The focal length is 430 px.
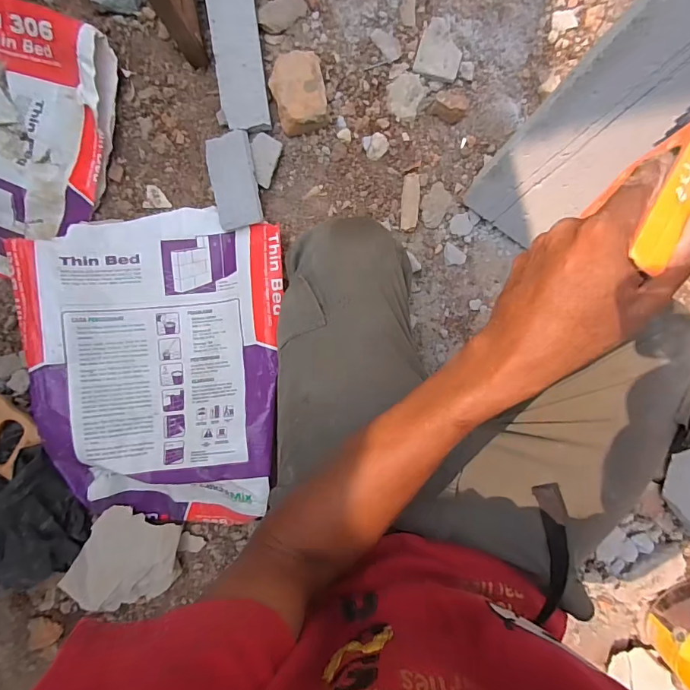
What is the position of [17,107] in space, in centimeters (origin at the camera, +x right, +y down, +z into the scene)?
(-53.2, -38.5, 67.8)

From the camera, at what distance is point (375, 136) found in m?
0.723

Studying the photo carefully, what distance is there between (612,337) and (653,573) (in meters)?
0.810

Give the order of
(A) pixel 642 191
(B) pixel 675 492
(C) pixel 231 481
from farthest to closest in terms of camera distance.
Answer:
1. (B) pixel 675 492
2. (C) pixel 231 481
3. (A) pixel 642 191

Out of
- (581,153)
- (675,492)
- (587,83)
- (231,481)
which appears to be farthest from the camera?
(675,492)

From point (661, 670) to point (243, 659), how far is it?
1.009 metres

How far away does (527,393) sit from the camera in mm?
268

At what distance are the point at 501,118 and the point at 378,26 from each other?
25.6cm

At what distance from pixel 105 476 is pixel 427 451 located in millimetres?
635

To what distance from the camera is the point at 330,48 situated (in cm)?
70.7

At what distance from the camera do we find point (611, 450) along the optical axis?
0.457 metres

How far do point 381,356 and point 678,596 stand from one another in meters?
0.793

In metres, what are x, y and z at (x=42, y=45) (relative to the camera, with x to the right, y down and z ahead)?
(-0.482, -0.476, 0.665)

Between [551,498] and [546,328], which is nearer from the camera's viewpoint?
[546,328]

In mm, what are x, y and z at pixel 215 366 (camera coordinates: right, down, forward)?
(-217, 37, 703)

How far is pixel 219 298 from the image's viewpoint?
2.323 ft

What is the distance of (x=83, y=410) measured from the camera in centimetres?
65.7

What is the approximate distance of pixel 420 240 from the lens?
0.758 meters

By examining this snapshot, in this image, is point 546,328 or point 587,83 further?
point 587,83

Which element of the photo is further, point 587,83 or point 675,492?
point 675,492

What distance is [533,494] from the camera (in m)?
0.448

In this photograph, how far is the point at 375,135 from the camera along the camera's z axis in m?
0.723

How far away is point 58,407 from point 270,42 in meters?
0.684
